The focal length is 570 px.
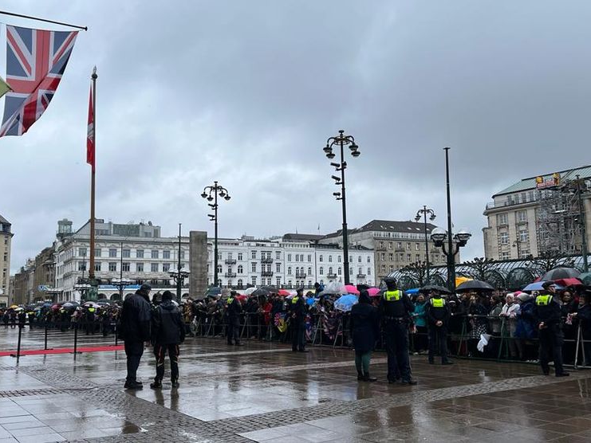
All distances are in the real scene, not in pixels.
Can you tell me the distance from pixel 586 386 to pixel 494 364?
352cm

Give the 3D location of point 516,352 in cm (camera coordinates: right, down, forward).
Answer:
(536, 319, 1408)

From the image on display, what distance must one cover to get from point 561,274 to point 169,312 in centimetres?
1316

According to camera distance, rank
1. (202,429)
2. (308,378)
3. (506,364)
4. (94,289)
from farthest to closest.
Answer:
(94,289), (506,364), (308,378), (202,429)

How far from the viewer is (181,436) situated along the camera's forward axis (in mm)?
6663

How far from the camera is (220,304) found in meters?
24.8

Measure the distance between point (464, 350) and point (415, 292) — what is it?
3146 millimetres

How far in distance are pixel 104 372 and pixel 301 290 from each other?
22.7ft

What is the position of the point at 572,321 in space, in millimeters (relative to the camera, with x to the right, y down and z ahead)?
(6144, 2224, 12929)

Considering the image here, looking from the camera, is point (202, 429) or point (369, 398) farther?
point (369, 398)

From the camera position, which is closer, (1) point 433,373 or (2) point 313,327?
(1) point 433,373

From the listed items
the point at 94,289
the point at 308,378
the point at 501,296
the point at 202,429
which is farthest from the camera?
the point at 94,289

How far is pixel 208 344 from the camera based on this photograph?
20813 mm

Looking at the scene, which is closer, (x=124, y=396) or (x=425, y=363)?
(x=124, y=396)

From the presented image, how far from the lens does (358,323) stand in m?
10.9

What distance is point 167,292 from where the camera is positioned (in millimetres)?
10134

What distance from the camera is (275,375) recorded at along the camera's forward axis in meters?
12.0

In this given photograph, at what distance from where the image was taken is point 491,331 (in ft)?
48.0

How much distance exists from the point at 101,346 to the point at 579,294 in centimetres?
1587

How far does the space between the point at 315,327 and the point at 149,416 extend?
1256cm

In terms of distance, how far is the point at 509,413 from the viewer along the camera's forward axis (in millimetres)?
7905

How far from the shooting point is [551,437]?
21.5 ft

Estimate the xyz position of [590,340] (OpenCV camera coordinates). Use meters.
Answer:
(6.38, 2.58, 12.61)
